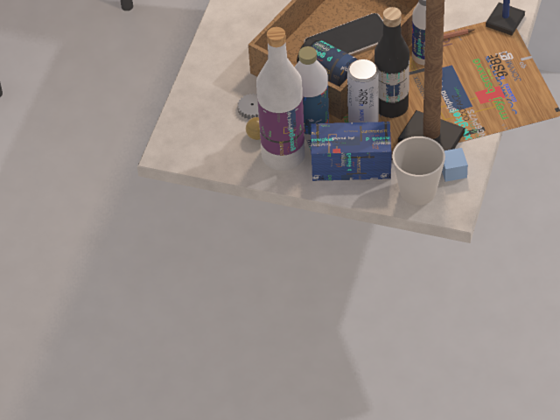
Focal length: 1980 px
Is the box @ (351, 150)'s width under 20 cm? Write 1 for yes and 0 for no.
1
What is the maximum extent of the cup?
It's about 12 cm long.
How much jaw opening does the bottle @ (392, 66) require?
I'd estimate 6 cm.
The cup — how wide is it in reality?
Close to 8 cm.
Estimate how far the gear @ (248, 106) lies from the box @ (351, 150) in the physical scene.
It comes to 25 cm.
